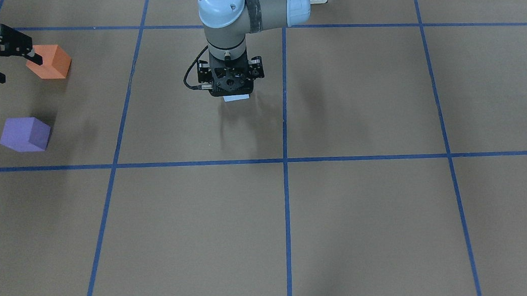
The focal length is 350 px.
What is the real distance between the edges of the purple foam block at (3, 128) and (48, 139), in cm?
8.4
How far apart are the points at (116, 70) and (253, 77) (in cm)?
38.4
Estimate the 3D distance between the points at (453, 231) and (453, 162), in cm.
16.2
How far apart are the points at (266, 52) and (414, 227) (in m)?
0.584
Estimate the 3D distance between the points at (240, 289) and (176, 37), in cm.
66.5
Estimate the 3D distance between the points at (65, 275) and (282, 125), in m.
0.551
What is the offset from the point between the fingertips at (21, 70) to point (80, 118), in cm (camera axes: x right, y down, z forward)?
4.2, 10.1, 12.0
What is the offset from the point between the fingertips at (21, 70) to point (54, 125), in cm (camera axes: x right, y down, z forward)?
-1.4, 11.9, 11.4
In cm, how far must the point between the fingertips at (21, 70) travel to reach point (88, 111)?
16.8
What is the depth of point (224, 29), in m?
0.599
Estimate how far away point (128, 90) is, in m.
0.890
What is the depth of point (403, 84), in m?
0.936
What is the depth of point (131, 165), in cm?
81.2
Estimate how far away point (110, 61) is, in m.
0.923
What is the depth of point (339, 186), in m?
0.812
